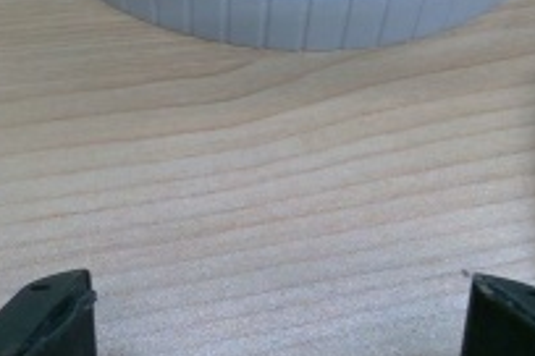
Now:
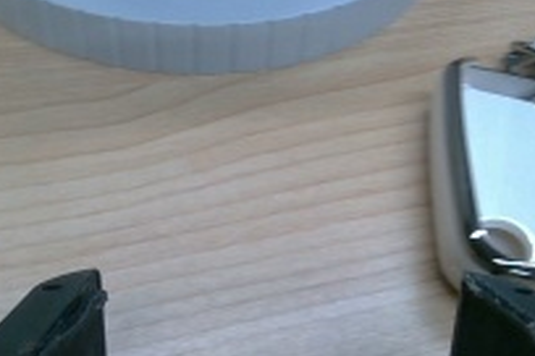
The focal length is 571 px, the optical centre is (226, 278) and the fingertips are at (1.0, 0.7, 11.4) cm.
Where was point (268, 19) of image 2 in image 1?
out of view
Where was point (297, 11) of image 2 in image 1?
out of view
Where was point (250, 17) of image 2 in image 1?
out of view
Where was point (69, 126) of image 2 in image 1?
[175, 103]
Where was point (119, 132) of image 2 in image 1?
[228, 109]
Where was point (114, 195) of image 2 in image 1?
[227, 174]
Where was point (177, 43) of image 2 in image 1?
[288, 16]
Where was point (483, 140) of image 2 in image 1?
out of view
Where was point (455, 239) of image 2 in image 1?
out of view
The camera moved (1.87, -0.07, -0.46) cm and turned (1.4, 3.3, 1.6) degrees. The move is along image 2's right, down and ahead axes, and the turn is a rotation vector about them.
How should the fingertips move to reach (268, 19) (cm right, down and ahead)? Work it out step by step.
Same point in image 1: out of view, so can't triangulate
Depth by eye ≈ 15.1 cm
Right of the camera = (x - centre x) · depth / focal length = (268 - 226) · 15.1 / 571 = 1.1 cm
Down from the camera = (y - centre y) · depth / focal length = (19 - 278) · 15.1 / 571 = -6.8 cm
Offset = (right, down, depth) - fingertips = (1.1, -6.8, 15.1) - (1.0, 0.7, 11.4) = (0.1, -7.5, 3.7) cm
Between the fingers? no
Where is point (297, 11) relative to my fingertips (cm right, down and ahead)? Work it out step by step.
Same point in image 1: out of view, so can't triangulate
Depth by eye ≈ 15.3 cm
Right of the camera = (x - centre x) · depth / focal length = (297 - 226) · 15.3 / 571 = 1.9 cm
Down from the camera = (y - centre y) · depth / focal length = (11 - 278) · 15.3 / 571 = -7.2 cm
Offset = (right, down, depth) - fingertips = (1.9, -7.2, 15.3) - (1.0, 0.7, 11.4) = (0.9, -7.9, 3.9) cm
Between the fingers? no
